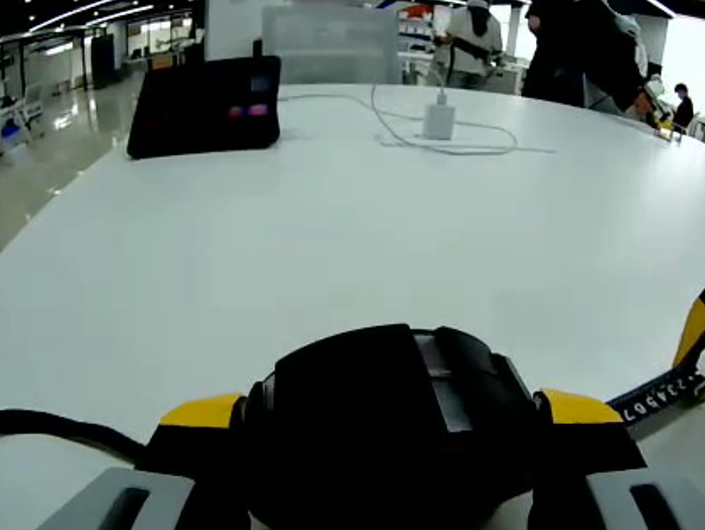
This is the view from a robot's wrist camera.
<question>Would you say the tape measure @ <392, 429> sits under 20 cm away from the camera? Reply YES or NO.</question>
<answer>YES</answer>
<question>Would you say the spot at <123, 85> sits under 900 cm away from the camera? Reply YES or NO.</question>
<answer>YES</answer>
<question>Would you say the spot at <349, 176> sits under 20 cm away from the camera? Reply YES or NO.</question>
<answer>NO</answer>
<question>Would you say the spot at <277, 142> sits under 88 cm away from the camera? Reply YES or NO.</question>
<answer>YES</answer>
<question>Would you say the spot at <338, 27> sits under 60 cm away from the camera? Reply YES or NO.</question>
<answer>NO</answer>
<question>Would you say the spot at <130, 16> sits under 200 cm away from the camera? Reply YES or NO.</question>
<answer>NO</answer>
